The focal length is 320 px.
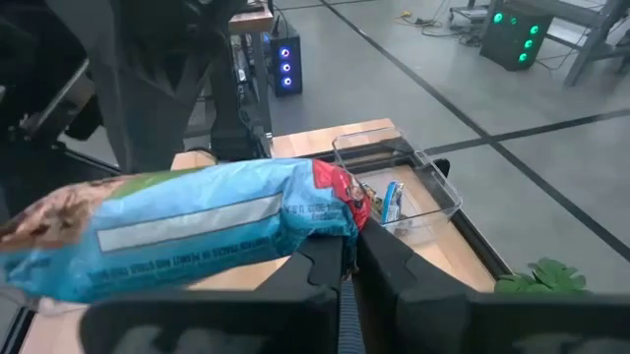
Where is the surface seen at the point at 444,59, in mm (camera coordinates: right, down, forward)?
(1308, -1183, 3185)

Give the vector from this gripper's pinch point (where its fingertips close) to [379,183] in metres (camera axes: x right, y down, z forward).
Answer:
(0.127, -0.004, 0.567)

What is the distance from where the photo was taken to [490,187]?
1802mm

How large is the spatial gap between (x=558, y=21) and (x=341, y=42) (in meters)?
2.162

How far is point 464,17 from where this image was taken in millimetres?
4109

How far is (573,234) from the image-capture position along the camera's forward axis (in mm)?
1542

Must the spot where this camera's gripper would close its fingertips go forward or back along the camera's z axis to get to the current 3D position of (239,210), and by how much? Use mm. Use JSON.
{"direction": "back", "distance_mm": 23}

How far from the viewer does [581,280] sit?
1.195 ft

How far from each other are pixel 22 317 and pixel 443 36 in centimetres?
416.2

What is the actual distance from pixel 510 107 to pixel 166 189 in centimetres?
286.7

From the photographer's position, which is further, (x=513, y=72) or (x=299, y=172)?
(x=513, y=72)

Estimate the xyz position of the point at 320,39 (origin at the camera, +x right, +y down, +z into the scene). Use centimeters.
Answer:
(6.4, -162.2, 375.1)

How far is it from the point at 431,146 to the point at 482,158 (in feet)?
1.047

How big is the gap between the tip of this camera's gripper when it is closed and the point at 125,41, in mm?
108

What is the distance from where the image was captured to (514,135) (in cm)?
216.2

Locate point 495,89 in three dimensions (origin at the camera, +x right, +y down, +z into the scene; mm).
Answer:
(1530, -732, 2663)

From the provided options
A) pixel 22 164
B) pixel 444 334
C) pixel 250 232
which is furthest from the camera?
pixel 22 164

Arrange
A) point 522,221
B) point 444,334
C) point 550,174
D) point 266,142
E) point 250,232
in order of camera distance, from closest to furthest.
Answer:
point 444,334, point 250,232, point 266,142, point 522,221, point 550,174

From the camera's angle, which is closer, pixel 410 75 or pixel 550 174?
pixel 550 174

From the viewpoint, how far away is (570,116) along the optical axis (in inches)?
91.10

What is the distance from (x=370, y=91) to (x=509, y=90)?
3.803 feet

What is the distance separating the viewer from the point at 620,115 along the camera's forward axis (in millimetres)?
2303

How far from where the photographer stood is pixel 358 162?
2.351 feet

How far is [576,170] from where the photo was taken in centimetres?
188.5

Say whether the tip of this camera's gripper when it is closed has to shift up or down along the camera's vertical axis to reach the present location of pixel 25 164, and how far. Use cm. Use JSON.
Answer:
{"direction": "up", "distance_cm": 2.3}

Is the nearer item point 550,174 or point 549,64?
point 550,174

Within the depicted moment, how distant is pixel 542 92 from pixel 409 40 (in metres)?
1.549
